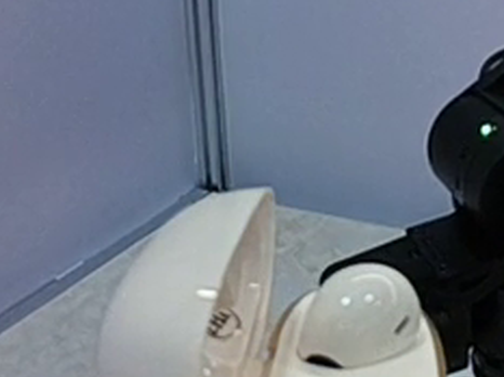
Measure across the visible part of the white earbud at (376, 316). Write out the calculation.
Physical span ≈ 1.5 cm
Endpoints: (306, 316), (420, 316)
Span in the image = 420 - 306 = 114 px
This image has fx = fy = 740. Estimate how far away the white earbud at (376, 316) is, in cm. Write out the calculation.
Distance from the camera = focal length · physical span / span in the image = 740 · 1.5 / 114 = 9.7 cm
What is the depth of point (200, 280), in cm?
8.1
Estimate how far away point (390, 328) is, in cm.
9.0
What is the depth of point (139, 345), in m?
0.07
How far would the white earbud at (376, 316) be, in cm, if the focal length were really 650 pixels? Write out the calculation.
Distance from the camera = focal length · physical span / span in the image = 650 · 1.5 / 114 = 8.6 cm
